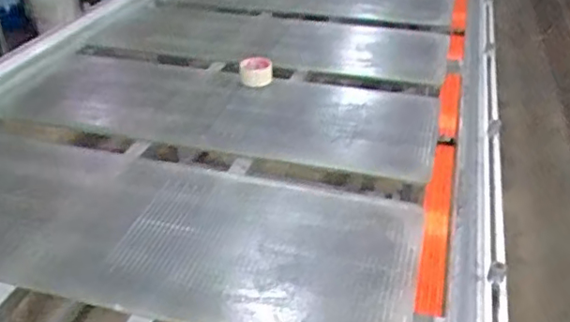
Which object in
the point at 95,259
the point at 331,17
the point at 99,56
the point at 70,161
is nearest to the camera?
the point at 95,259

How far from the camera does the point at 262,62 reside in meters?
1.62

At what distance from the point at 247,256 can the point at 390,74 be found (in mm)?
964

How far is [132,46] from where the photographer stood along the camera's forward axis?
1712mm

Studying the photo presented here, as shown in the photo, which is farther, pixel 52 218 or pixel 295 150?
pixel 295 150

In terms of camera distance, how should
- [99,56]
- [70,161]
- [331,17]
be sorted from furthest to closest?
[331,17] > [99,56] > [70,161]

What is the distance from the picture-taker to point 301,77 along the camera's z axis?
1709mm

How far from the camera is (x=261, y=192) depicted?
1.15 m

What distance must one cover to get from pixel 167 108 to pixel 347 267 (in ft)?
2.27

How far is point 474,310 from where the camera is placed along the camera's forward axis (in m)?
0.89

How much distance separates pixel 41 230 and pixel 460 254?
0.74m

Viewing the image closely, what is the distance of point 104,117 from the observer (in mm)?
1444

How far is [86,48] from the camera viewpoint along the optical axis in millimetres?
1878

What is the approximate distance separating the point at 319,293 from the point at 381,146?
522 mm

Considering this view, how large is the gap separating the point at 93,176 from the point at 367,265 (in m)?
0.60

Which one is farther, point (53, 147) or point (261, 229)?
point (53, 147)

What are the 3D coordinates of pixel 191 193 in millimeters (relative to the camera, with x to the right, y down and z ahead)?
(-188, 66, 1153)

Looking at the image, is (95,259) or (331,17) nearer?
(95,259)

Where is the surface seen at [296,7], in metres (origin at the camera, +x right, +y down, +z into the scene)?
(0.042, -0.547, 2.053)

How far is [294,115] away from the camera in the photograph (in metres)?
1.46

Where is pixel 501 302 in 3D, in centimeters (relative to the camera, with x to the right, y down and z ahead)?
(32.6, 21.4, 87.1)

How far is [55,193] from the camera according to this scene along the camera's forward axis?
111.4 centimetres
